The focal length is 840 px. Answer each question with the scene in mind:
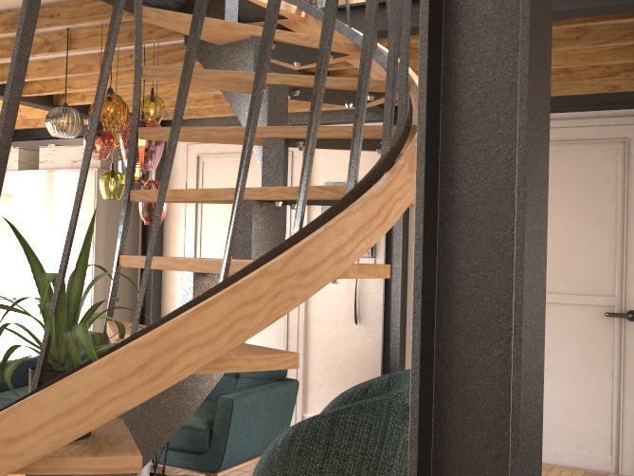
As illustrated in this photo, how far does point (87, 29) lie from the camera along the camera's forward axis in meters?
4.27

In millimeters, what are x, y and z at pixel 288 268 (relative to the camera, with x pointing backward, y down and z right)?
(-2083, 76, -71)

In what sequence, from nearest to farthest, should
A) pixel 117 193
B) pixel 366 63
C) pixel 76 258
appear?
pixel 366 63, pixel 117 193, pixel 76 258

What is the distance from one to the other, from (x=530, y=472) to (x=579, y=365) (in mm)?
4832

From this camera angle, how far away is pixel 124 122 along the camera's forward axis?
4.29m

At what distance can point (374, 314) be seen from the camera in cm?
628

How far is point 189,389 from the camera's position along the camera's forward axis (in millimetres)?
2461

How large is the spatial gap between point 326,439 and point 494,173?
1.81 meters

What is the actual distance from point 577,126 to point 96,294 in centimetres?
390

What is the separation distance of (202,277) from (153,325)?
525 millimetres

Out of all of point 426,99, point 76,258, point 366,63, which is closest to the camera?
point 426,99

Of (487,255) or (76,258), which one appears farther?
(76,258)

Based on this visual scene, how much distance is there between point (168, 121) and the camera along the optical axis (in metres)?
7.07

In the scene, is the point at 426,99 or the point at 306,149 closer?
the point at 426,99

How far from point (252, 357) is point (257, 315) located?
0.11 m

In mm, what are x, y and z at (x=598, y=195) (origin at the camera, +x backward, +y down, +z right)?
(-5603, -277, 1846)

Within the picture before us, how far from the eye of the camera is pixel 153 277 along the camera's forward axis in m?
7.05

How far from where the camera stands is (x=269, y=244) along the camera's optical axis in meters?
2.75

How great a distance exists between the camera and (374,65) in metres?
3.51

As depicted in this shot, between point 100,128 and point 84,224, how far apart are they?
2.91 meters

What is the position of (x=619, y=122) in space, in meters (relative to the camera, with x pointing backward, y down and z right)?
(-5.54, -0.75, 1.96)

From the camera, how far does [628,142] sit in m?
5.51

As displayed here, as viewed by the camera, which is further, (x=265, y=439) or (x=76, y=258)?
(x=76, y=258)
